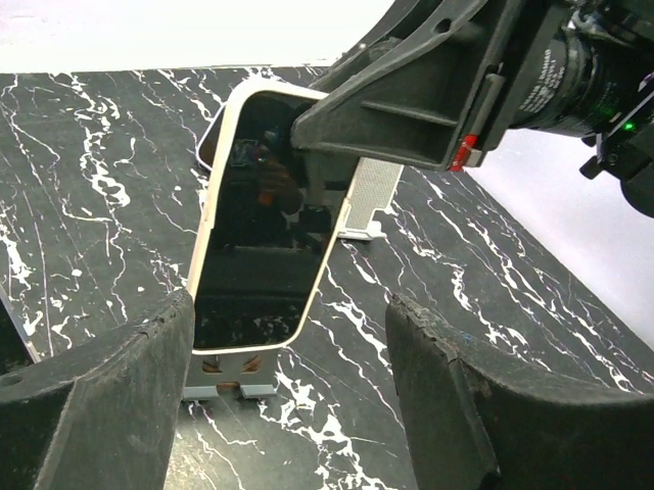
**At what distance from the camera does point column 6, row 286 appear?
Options: 60.0 in | 34.7 in | 20.1 in | 11.6 in**
11.6 in

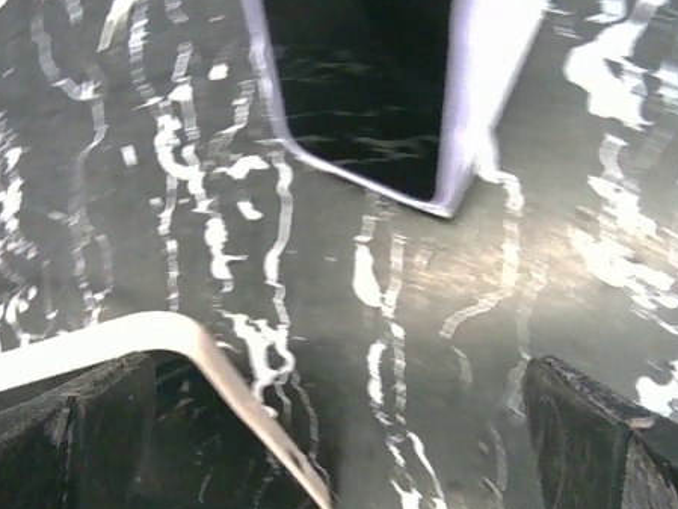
**At what distance from the camera does point column 215, row 142 appear?
Options: 6.9 in | 12.4 in**
12.4 in

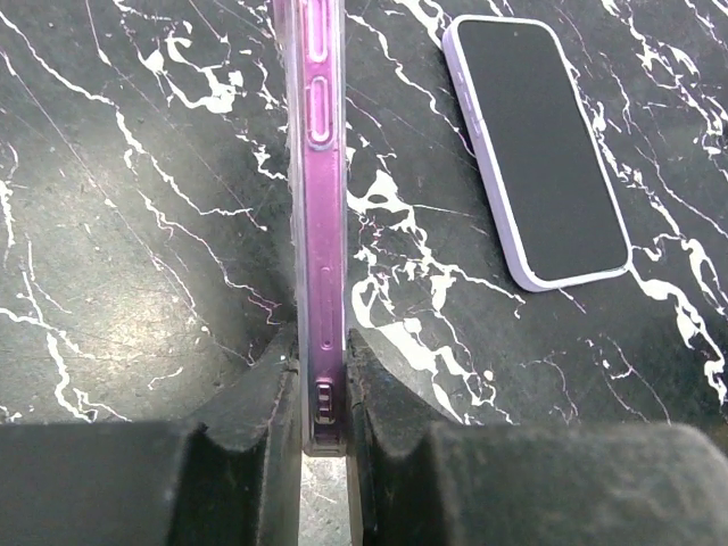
**At what distance from the camera does point column 204, row 155 appear?
Options: 2.1 in | 7.8 in | 15.3 in | 4.0 in**
7.8 in

